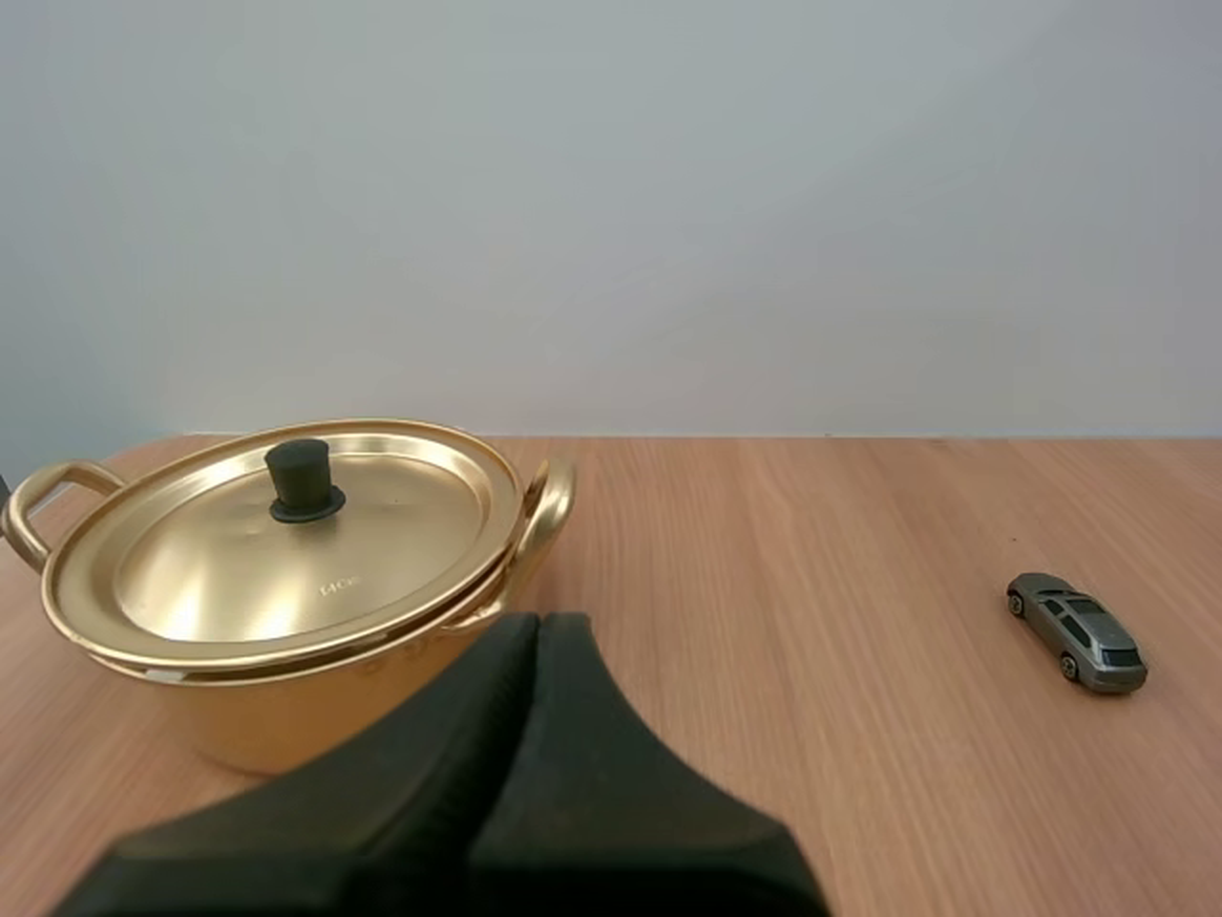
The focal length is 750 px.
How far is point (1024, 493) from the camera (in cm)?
43.6
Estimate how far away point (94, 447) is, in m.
0.526
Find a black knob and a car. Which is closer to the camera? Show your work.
Black knob: pixel (302, 478), depth ≈ 27.1 cm
Car: pixel (1079, 635), depth ≈ 30.3 cm
Compare the depths: 27.1 < 30.3
Closer to the camera: black knob
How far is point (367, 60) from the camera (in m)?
0.395
